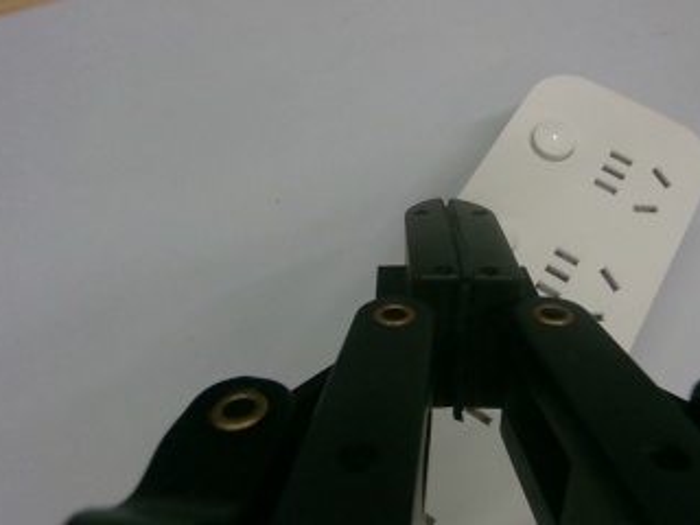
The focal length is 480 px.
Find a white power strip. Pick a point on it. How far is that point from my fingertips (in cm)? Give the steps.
Where the fingertips would meet: at (434, 242), depth ≈ 10.8 cm
White power strip: at (591, 176), depth ≈ 15.9 cm
Forward = object depth − fingertip depth = 15.9 − 10.8 = 5.1 cm
Right of the fingertips ≈ 5.5 cm
Down from the fingertips ≈ -2.4 cm
Distance = √(forward² + right² + down²) = √(5.1² + 5.5² + (-2.4)²) = 7.9 cm
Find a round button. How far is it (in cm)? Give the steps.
Position in the image: (554, 134)
Opposite edges: (532, 141), (574, 141)
Span in pixels = 574 − 532 = 42 px
Actual span ≈ 1.4 cm
Distance = focal length × actual span / span in pixels = 480 × 1.4 / 42 = 16.0 cm
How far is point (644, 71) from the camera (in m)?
0.214
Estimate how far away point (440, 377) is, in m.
0.087
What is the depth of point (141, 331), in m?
0.169
